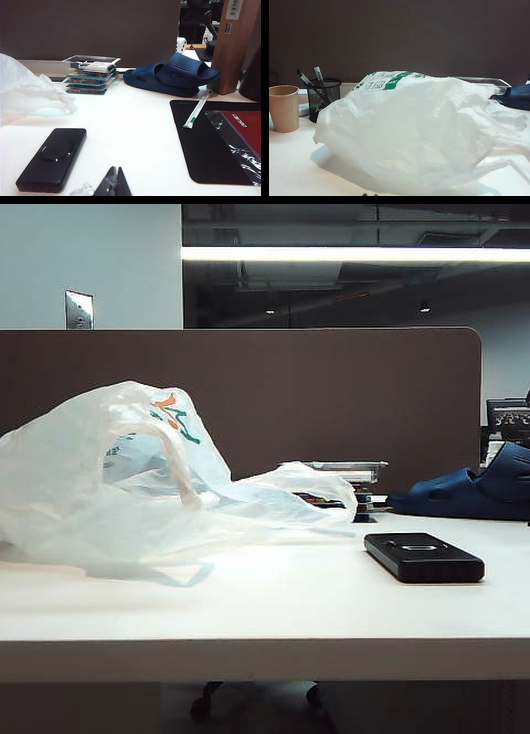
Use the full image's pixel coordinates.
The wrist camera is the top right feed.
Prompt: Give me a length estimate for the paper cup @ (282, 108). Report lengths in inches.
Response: Estimated 4.3in.

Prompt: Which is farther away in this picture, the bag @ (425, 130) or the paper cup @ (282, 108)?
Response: Probably the paper cup.

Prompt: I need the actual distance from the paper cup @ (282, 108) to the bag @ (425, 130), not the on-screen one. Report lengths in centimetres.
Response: Straight line: 32.7cm.

